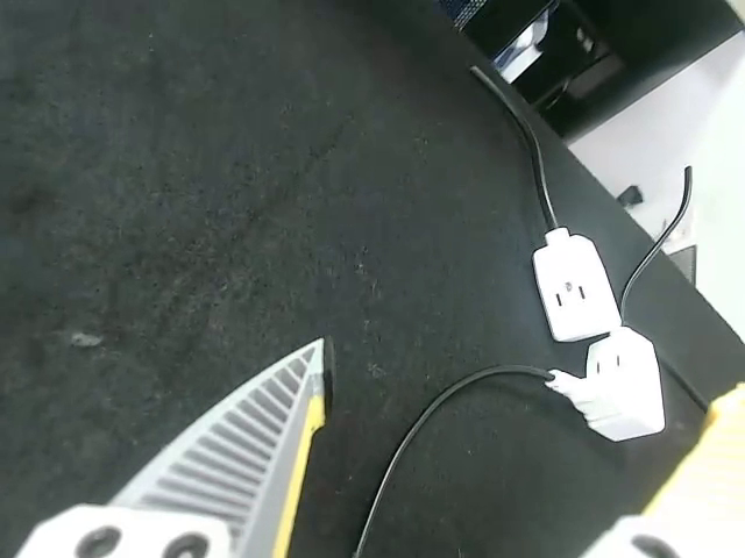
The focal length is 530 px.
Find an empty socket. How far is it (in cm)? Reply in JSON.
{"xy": [572, 291], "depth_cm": 26.4}
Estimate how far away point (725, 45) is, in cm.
110.3
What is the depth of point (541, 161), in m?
0.325
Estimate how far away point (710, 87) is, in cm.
114.9
